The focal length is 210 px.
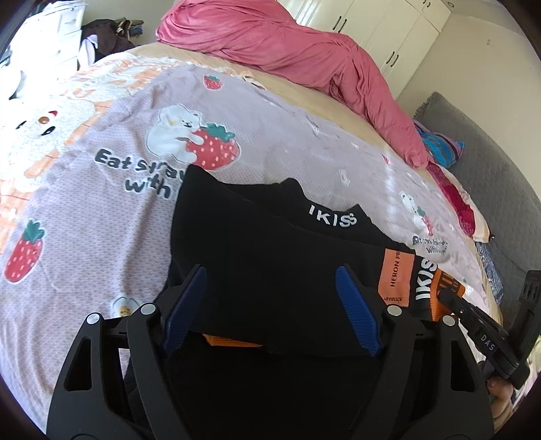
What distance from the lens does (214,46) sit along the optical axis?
0.712 meters

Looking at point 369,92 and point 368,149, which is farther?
point 369,92

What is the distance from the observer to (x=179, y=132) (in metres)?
0.282

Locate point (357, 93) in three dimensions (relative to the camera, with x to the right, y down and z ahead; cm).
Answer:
(49.3, -68.8, 94.8)

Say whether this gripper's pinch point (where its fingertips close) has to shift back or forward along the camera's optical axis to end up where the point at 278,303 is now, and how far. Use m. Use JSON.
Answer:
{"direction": "forward", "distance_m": 0.043}

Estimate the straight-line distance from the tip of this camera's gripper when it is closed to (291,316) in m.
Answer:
0.071

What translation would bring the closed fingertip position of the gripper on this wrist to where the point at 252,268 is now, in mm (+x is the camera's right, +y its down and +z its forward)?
(-16, 13, 55)

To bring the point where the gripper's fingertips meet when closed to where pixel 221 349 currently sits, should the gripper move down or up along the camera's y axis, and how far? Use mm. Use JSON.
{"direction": "down", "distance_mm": 71}

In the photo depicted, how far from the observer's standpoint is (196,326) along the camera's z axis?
0.131 meters

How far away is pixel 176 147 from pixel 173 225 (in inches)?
5.45

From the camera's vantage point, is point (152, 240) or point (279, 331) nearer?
point (279, 331)

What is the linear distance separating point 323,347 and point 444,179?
1369 millimetres

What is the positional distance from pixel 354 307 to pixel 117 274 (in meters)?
0.180

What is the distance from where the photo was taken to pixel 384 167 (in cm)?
56.1

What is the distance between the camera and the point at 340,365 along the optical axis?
16.3cm

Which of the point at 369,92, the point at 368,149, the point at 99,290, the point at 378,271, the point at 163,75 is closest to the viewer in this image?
the point at 99,290

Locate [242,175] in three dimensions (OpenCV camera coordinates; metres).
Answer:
(-0.038, -0.057, 0.289)

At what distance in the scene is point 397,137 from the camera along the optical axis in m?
0.839

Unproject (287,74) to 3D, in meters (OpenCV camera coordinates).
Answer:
(0.085, -0.697, 0.860)

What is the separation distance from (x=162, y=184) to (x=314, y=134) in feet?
1.292

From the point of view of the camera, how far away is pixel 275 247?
21.1 cm

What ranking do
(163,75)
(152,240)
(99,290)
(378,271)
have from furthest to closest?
(163,75)
(378,271)
(152,240)
(99,290)

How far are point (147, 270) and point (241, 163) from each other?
0.202 m

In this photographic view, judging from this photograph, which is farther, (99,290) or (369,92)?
(369,92)

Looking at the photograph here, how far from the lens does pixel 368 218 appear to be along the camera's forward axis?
0.329 m

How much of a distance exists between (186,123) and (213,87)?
7.67 inches

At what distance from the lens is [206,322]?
5.31 inches
